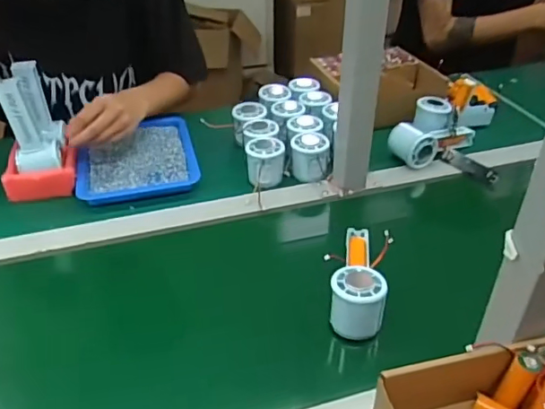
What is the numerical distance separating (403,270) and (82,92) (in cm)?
65.7

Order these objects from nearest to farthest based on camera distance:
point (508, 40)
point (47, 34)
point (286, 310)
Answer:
1. point (47, 34)
2. point (286, 310)
3. point (508, 40)

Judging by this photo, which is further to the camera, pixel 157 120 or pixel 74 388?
pixel 74 388

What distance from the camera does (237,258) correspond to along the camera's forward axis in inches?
41.03

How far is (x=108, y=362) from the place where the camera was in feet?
3.471

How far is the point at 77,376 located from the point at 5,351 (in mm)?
146

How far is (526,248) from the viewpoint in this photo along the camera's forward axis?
41.0cm

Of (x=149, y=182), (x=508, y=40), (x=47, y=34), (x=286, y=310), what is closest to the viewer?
(x=149, y=182)

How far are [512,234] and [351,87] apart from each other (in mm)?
318

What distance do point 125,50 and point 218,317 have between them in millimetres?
543

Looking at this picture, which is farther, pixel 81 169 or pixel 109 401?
pixel 109 401

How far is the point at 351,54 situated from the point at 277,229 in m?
0.437

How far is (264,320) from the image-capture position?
102.5 cm

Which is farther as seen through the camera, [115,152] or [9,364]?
[9,364]

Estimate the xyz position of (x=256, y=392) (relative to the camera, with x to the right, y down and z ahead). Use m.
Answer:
(-0.031, 0.371, 1.024)

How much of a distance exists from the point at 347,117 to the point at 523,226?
13.04 inches

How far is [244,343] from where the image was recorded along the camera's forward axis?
1037 mm

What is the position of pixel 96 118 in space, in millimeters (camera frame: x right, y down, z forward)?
(-248, -121, 730)

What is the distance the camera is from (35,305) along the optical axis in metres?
1.039

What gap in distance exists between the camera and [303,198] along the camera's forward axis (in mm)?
762

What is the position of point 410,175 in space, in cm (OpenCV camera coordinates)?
(21.8, -4.6, 81.6)

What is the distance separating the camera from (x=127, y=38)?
3.059 feet

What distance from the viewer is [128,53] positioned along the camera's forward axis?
37.10 inches
